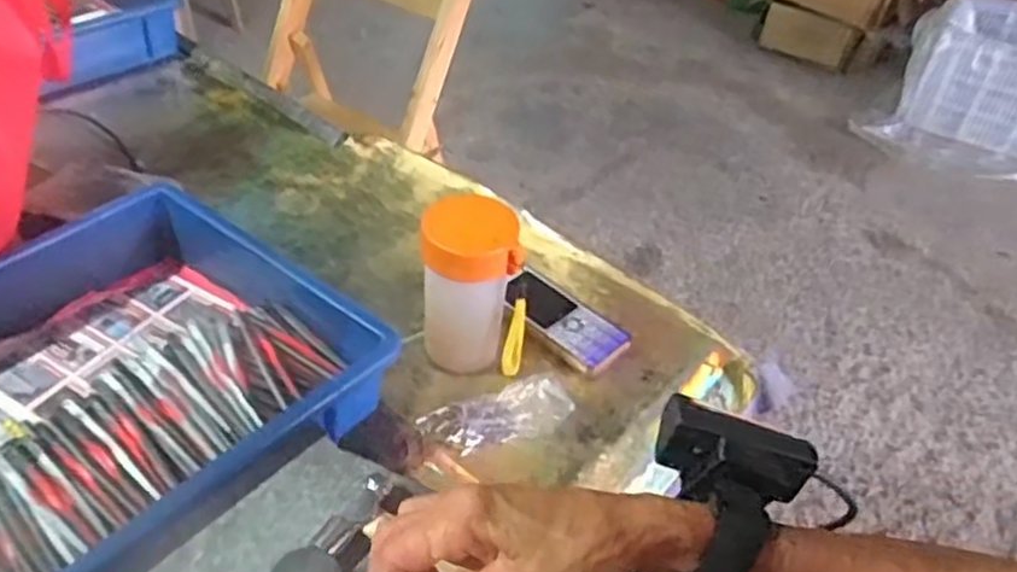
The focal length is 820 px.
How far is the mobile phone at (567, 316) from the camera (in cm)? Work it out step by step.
Edges: (508, 287), (617, 357)
Actual size across the line of sight ≈ 10.9 cm
Apparent size = √((617 - 508)² + (357 - 287)²) = 130 px
Depth = focal length · actual size / apparent size = 820 · 10.9 / 130 = 68.8 cm
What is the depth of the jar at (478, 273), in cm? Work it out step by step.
Edges: (467, 193), (475, 374)
Actual size across the line of sight ≈ 13.8 cm
Apparent size = √((475 - 467)² + (374 - 193)²) = 181 px
Depth = focal length · actual size / apparent size = 820 · 13.8 / 181 = 62.5 cm
